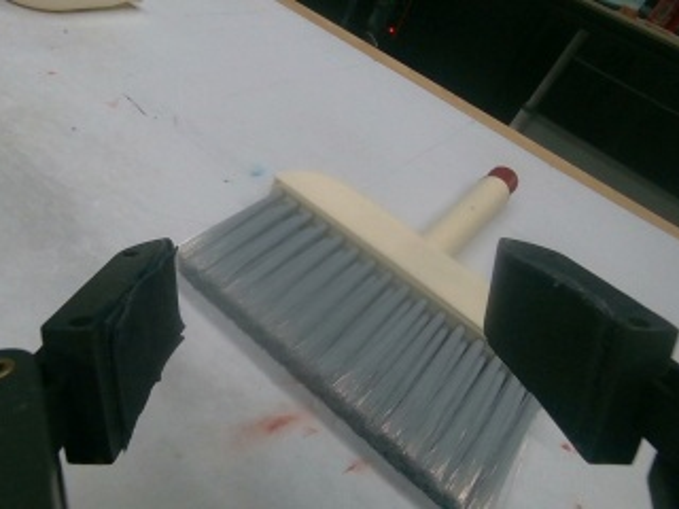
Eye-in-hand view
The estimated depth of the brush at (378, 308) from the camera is 7.8 inches.
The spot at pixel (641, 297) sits 12.7 inches from the camera.
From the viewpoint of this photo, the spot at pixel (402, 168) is 13.1 inches away.
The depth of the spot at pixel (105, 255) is 7.2 inches.
